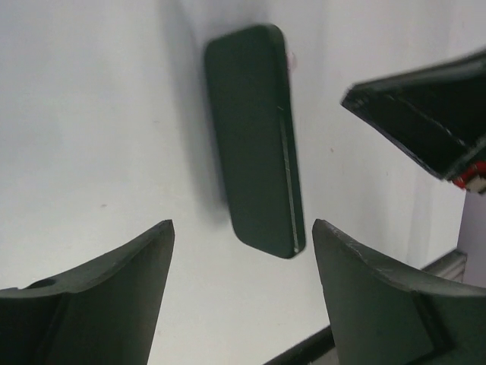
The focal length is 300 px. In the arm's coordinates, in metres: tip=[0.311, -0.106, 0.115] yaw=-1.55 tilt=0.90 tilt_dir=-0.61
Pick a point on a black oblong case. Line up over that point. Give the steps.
Black oblong case: at (245, 61)
Where the gripper would land: (162, 187)
Offset right in the image ≈ 0.036 m
Offset up in the image ≈ 0.087 m
Image right, in the arm's axes = (cos(yaw), sin(yaw)) = (cos(-1.55), sin(-1.55)) = (0.021, -1.000)
Image up, in the arm's axes = (-sin(yaw), cos(yaw)) = (1.000, 0.021)
Move = offset right * image right + offset up * image up = 0.036 * (0.021, -1.000) + 0.087 * (1.000, 0.021) = (0.088, -0.034) m
New position = tip + move = (0.311, -0.106) + (0.088, -0.034) = (0.399, -0.140) m
Length of the move = sqrt(0.088^2 + (-0.034)^2) = 0.094 m
Lined up already (within 0.02 m)? 0.094 >= 0.02, so no
